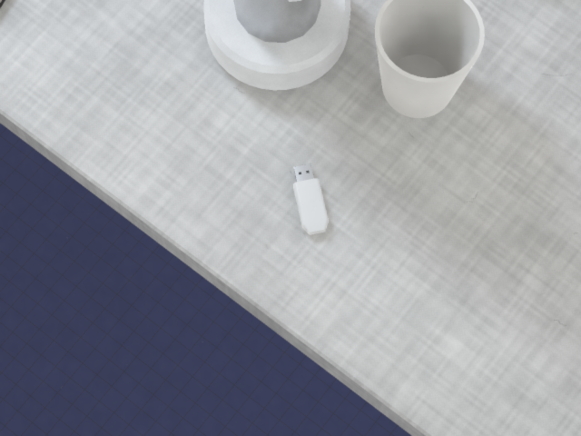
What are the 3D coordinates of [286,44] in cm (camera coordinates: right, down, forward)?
(-0.3, -11.8, 101.0)

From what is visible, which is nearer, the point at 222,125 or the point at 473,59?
the point at 473,59

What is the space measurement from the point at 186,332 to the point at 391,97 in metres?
0.937

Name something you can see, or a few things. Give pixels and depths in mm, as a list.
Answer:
- USB stick [310,200]: 1001 mm

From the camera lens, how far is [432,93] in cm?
97.3

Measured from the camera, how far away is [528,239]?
100.3 centimetres

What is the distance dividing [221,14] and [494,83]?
0.646ft

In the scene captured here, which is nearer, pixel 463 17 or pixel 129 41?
pixel 463 17

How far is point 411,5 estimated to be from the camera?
0.988 meters

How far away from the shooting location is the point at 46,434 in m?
1.854

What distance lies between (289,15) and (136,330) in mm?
985

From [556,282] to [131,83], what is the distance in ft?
1.060

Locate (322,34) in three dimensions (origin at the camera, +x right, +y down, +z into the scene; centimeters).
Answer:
(2.2, -12.5, 101.3)

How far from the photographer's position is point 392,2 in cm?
97.0

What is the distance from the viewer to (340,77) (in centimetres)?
104.1

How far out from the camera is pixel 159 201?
39.73 inches

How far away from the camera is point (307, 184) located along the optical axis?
100.5cm
